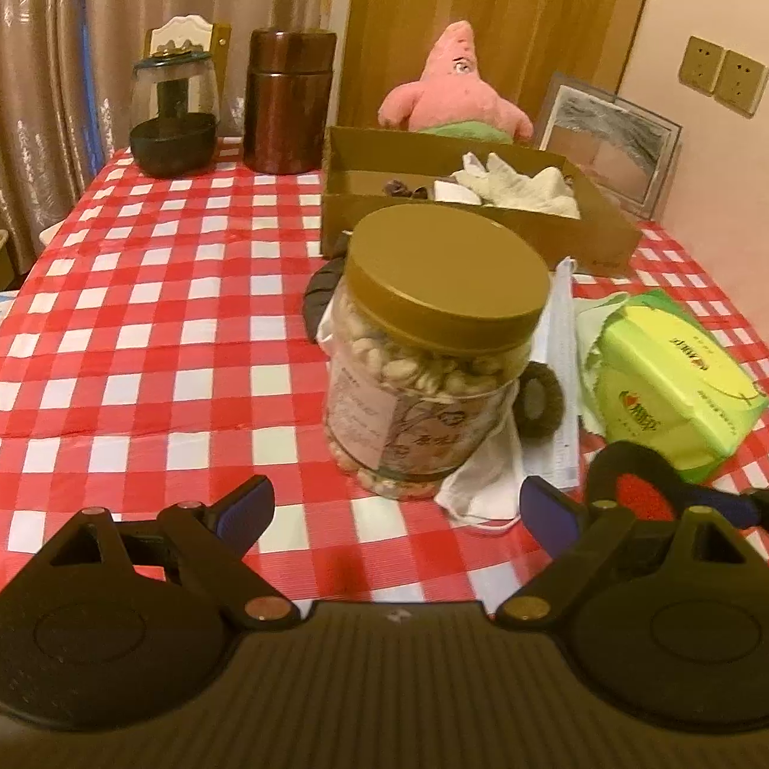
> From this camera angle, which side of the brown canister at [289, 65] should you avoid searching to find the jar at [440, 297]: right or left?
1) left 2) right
1
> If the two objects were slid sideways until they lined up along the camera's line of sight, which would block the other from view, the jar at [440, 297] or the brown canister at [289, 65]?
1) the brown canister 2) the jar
2
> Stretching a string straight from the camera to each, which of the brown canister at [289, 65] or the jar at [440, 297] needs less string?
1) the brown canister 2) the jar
2
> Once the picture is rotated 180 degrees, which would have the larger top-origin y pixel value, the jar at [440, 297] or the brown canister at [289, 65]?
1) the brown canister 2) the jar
1
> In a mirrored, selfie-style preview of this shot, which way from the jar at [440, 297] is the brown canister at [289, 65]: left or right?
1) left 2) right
2
